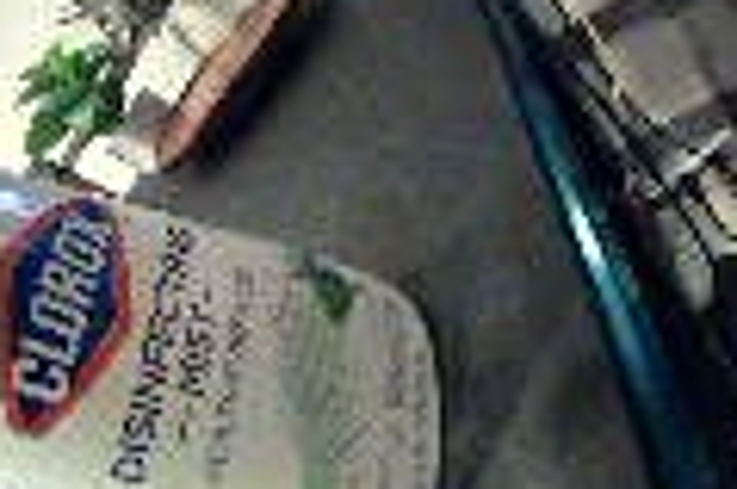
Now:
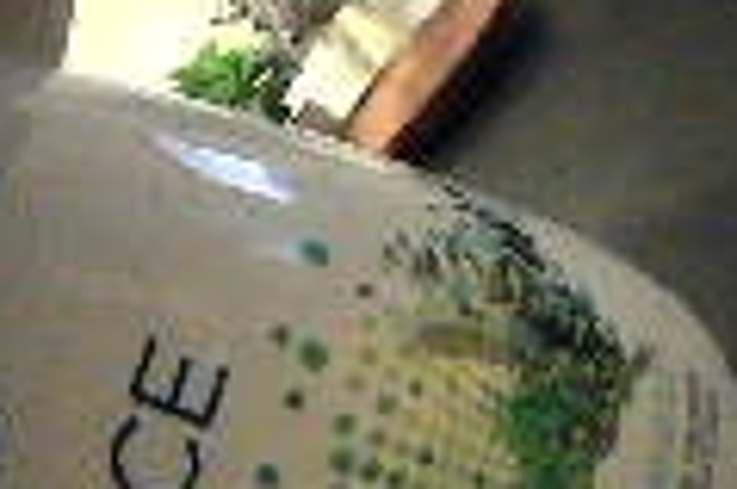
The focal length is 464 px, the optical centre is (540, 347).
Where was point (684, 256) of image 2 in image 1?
[355, 210]
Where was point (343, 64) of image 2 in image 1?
[173, 54]
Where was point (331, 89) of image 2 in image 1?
[162, 77]
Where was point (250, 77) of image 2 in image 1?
[91, 72]
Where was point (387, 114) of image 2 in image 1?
[203, 100]
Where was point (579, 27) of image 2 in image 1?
[349, 23]
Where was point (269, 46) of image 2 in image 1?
[107, 43]
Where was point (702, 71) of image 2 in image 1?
[403, 63]
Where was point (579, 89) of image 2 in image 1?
[332, 81]
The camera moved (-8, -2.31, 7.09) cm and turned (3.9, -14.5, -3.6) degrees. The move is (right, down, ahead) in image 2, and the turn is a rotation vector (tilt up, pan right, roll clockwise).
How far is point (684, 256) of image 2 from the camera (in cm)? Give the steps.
Same point in image 1: (355, 210)
Lens distortion: too large to triangulate
Depth by eye ≈ 15.8 cm
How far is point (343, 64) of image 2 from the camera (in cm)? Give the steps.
Same point in image 1: (173, 54)
Lens distortion: too large to triangulate
Depth by eye ≈ 49.3 cm
